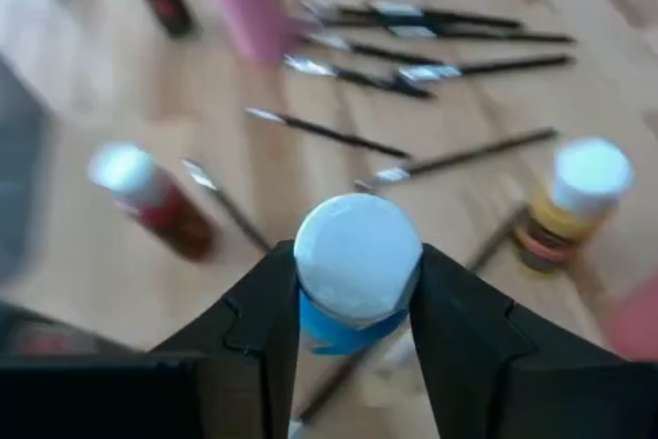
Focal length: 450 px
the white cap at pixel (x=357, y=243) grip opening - 26mm
